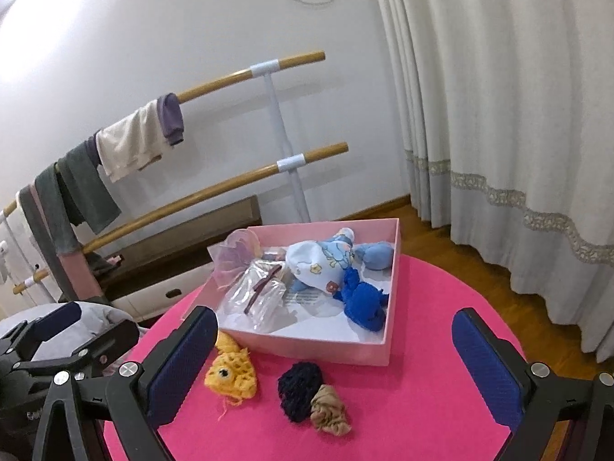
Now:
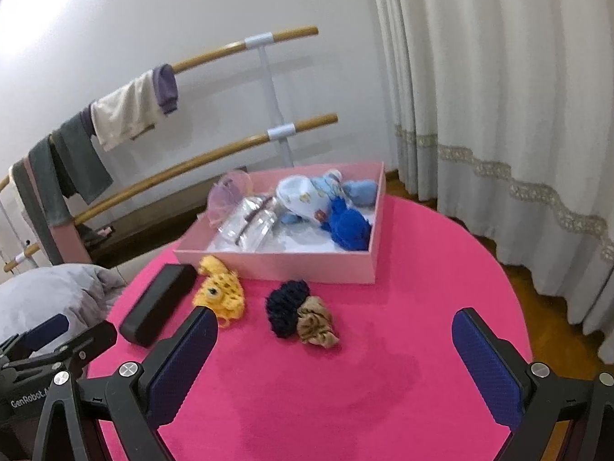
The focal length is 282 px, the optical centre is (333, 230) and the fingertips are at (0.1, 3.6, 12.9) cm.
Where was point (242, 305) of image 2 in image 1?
[254, 386]
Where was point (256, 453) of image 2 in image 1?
out of view
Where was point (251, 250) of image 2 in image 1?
[261, 322]
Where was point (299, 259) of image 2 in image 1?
[311, 343]
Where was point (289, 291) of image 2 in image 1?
[301, 378]
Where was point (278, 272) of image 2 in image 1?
[290, 351]
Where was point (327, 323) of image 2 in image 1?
[340, 413]
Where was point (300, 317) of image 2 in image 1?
[313, 409]
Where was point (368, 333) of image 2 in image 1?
[380, 421]
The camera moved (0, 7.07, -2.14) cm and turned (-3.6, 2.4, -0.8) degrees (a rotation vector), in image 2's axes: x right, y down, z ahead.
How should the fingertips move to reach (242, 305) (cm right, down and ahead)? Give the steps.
In image 1: (254, 386)
Lens distortion: too large to triangulate
Estimated depth ≈ 29.6 cm
Right of the camera ≈ -10.2 cm
Down from the camera ≈ 8.4 cm
Offset = (right, down, depth) - fingertips = (-10.2, 8.4, 29.6) - (0.1, 3.6, 12.9) = (-10.3, 4.8, 16.7) cm
Would closing now pinch that exact spot? no
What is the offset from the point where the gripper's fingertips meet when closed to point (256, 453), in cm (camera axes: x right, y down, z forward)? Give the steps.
In image 1: out of view, so can't triangulate
Estimated depth ≈ 17.2 cm
Right of the camera ≈ -6.4 cm
Down from the camera ≈ 18.4 cm
Offset = (right, down, depth) - fingertips = (-6.4, 18.4, 17.2) - (0.1, 3.6, 12.9) = (-6.5, 14.8, 4.3) cm
Would closing now pinch that exact spot? no
